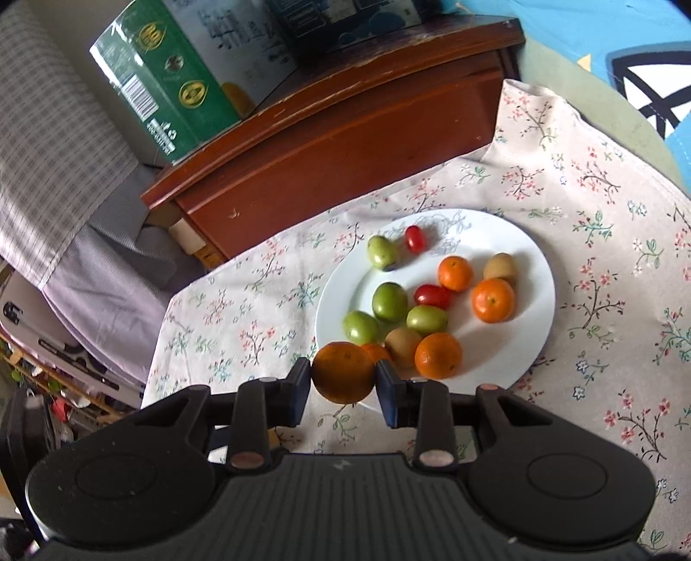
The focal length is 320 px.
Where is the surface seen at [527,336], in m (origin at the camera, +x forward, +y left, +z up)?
(0.194, -0.130, -0.032)

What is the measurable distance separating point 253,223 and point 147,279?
300 mm

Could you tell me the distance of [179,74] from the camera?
241 millimetres

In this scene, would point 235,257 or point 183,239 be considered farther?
point 183,239

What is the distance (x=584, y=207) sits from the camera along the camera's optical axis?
9.01 inches

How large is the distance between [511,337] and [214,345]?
317 mm

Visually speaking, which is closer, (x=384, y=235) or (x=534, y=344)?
(x=534, y=344)

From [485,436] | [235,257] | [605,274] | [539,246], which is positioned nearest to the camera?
[485,436]

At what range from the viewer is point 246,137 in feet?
0.981

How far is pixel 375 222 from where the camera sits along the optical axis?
1.134 feet

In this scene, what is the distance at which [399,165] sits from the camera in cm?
35.2

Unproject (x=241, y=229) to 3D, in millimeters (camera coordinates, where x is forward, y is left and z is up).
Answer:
(408, 132, 80)

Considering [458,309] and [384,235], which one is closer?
[458,309]

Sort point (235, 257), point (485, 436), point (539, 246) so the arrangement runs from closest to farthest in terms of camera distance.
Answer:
point (485, 436), point (539, 246), point (235, 257)

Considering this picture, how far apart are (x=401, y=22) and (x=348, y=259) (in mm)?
383

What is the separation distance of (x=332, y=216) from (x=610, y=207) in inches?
12.21

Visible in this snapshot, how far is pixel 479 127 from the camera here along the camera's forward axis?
0.311 metres

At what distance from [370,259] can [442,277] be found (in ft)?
0.243

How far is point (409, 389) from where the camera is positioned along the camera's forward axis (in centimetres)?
9.9

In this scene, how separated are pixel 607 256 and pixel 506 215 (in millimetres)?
106

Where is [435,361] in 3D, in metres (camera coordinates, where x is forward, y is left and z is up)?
(0.197, -0.061, -0.046)

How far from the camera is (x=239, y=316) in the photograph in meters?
0.375

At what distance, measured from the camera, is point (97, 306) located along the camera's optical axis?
52.3cm
